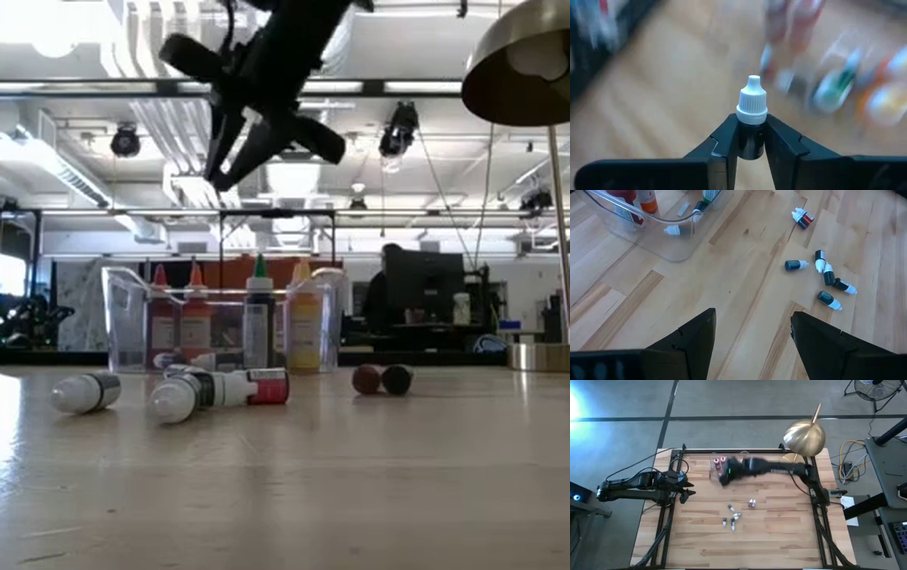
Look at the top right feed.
> Would you say the end effector should go up or down, in its camera view, to point directly at the dark bottle near (751, 119)? Tell me briefly.
Direction: up.
> What's the depth of the dark bottle near (751, 119) in this frame? Roughly is fine. Tell me briefly.
Depth: 4 inches.
